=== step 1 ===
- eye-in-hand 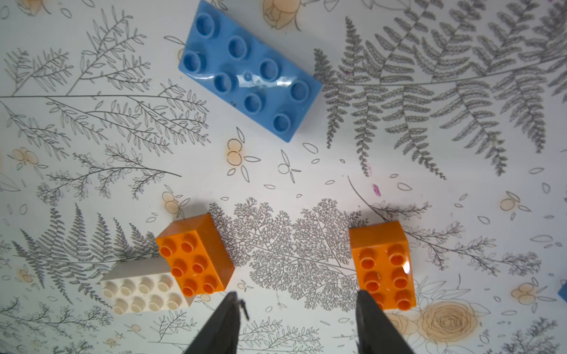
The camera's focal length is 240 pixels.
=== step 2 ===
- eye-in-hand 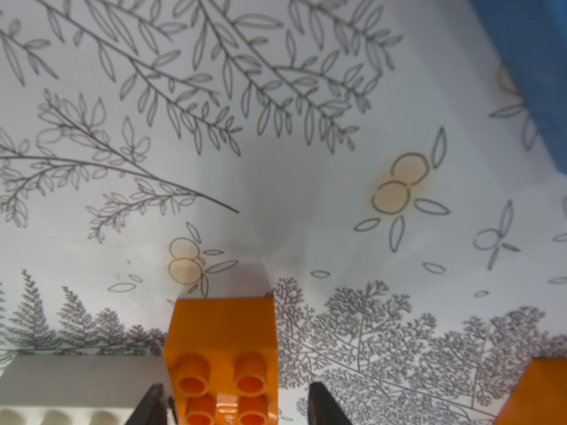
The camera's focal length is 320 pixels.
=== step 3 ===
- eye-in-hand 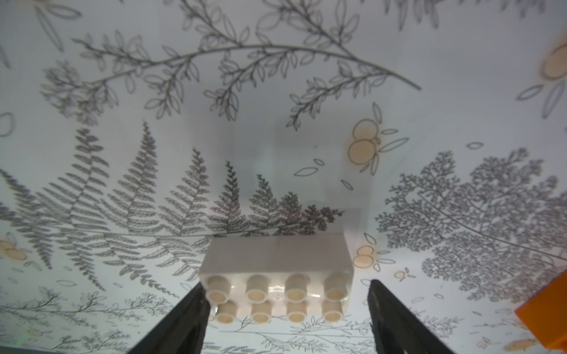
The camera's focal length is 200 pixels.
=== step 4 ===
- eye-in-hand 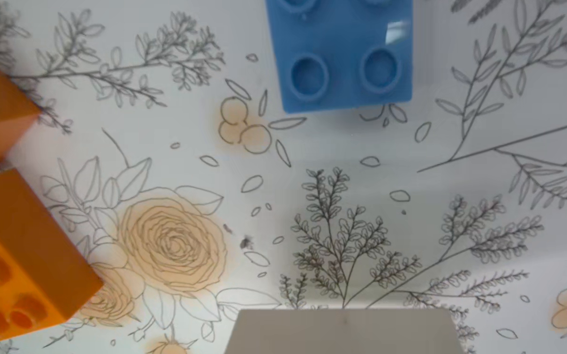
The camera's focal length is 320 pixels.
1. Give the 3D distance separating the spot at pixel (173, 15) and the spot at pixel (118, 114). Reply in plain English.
I get 3.3 cm.
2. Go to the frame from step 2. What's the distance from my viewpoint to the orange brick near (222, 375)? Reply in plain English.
About 8.6 cm from the camera.
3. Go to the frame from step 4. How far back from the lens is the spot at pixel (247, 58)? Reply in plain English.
Around 9.7 cm.
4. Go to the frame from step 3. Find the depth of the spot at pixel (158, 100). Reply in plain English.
Its depth is about 6.5 cm.
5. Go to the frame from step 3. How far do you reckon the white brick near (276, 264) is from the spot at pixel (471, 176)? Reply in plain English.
Approximately 8.5 cm.
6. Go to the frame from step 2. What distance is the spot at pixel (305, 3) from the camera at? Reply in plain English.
It's 6.5 cm away.
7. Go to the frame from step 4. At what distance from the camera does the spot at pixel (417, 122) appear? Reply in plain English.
Looks like 9.3 cm.
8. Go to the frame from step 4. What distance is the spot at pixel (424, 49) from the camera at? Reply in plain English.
I'd estimate 8.6 cm.
